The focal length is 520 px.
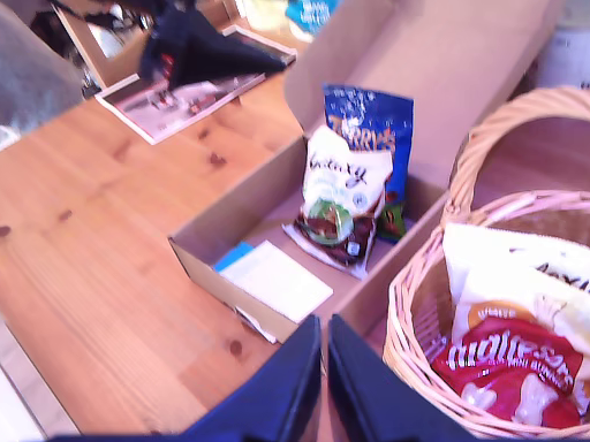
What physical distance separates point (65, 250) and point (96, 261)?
2.12 inches

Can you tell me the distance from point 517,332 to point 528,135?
348mm

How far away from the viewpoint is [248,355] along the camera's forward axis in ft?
1.601

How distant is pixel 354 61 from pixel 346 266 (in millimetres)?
259

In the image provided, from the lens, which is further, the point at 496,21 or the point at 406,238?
the point at 496,21

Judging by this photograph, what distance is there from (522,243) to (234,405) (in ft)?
1.005

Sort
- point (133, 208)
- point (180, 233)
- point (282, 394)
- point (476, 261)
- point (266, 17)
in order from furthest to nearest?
point (266, 17)
point (133, 208)
point (180, 233)
point (476, 261)
point (282, 394)

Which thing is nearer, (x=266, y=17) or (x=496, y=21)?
(x=496, y=21)

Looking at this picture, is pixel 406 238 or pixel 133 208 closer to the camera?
pixel 406 238

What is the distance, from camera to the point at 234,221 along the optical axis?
57.7 cm

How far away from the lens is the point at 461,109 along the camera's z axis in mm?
527

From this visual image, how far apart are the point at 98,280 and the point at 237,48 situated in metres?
0.343

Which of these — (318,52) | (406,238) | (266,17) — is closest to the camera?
(406,238)

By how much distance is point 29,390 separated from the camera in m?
0.510

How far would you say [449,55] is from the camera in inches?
22.43

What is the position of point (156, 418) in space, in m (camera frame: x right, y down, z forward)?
(-0.121, 0.172, 0.461)

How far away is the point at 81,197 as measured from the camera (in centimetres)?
72.1

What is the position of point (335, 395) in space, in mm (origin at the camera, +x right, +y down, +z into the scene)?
(9, 37, 109)

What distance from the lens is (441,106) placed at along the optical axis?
0.542 meters

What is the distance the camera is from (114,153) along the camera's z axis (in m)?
0.783

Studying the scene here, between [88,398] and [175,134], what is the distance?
421 millimetres

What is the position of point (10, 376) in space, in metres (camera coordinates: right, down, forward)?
(-0.279, 0.154, 0.527)

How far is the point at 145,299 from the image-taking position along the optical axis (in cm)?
56.3
